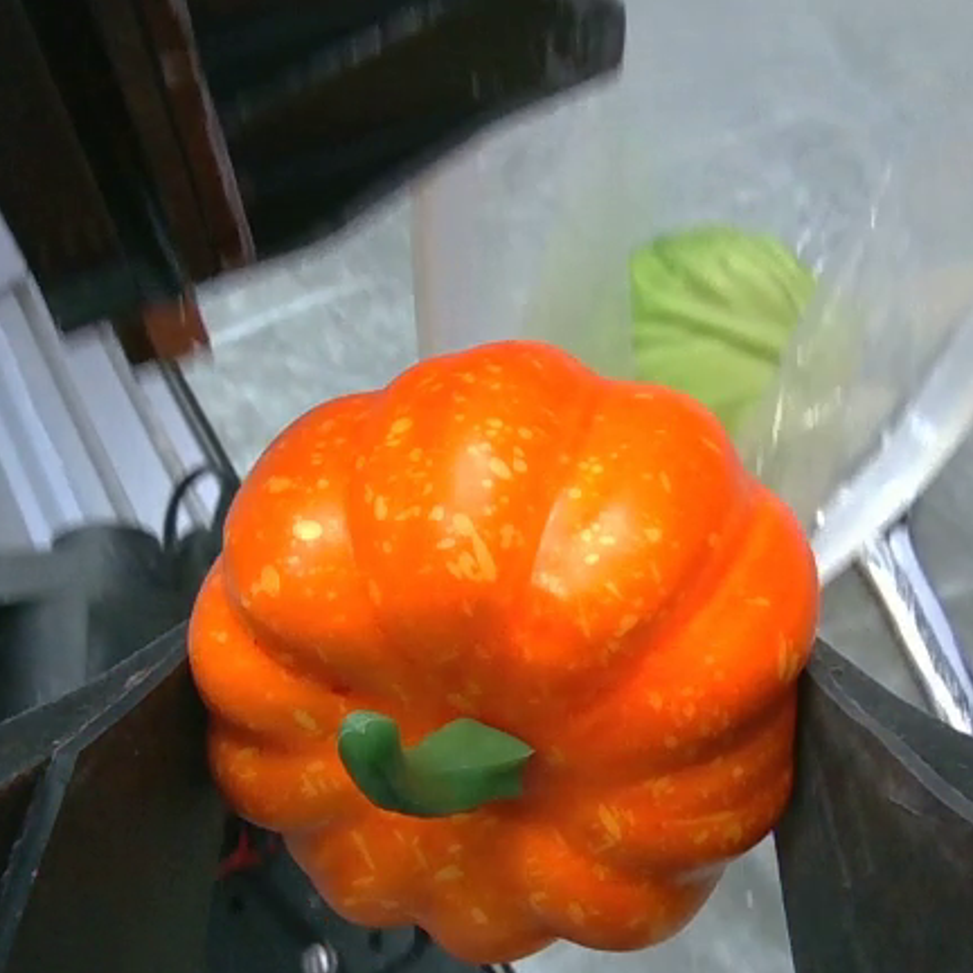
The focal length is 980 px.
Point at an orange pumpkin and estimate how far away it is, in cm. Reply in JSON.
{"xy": [503, 622], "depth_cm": 9.9}
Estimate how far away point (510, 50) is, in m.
0.154
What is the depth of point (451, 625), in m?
0.099
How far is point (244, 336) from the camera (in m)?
0.470
